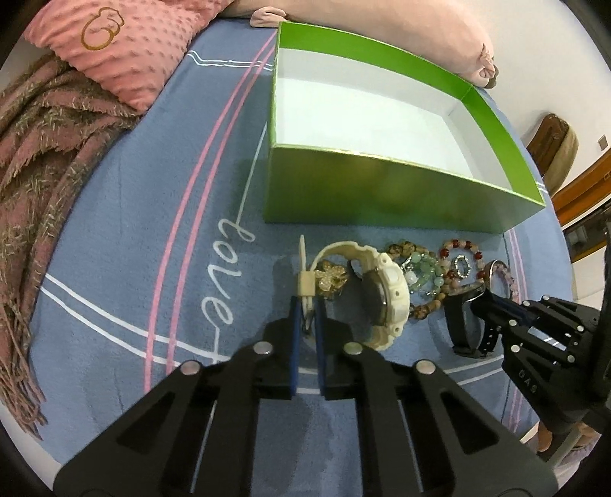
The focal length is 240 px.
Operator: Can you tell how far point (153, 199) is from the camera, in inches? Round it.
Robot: 6 inches
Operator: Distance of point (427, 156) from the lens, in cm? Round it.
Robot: 22 centimetres
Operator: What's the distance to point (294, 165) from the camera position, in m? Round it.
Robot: 0.10 metres
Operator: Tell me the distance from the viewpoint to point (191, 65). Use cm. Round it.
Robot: 20 centimetres
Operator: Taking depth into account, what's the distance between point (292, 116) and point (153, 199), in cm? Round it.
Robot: 14 centimetres
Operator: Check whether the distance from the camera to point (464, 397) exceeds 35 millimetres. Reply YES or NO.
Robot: YES
